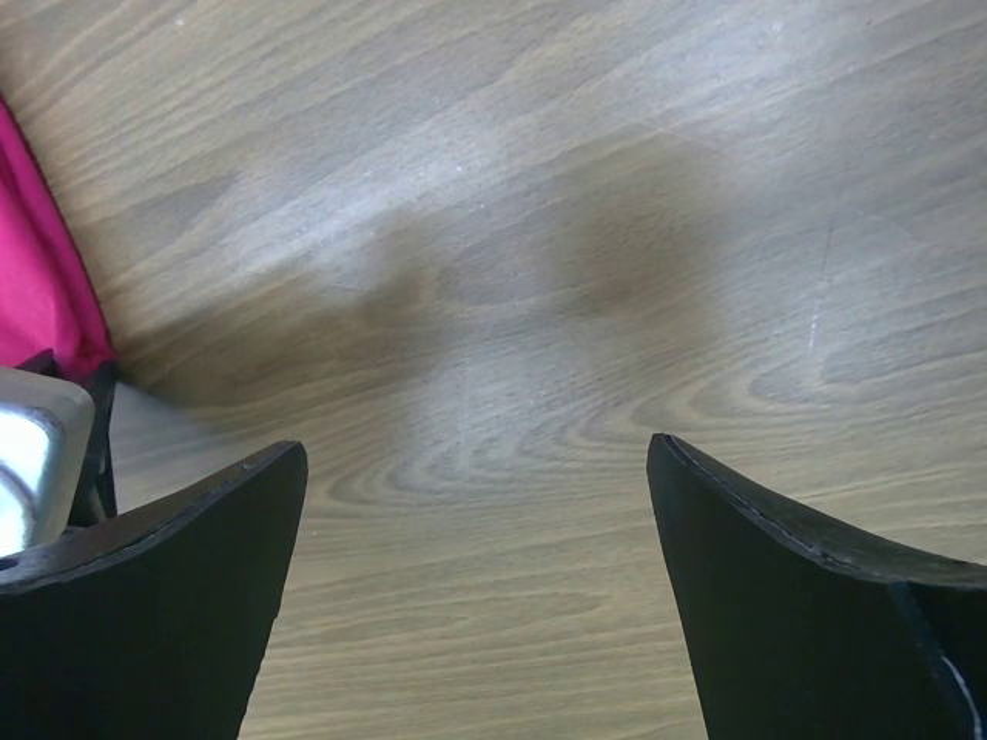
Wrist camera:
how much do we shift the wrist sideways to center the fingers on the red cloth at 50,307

left: 17.6 cm

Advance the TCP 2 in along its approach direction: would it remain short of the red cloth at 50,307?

yes

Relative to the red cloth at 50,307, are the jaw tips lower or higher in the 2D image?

lower

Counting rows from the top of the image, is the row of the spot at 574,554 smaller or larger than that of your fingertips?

larger

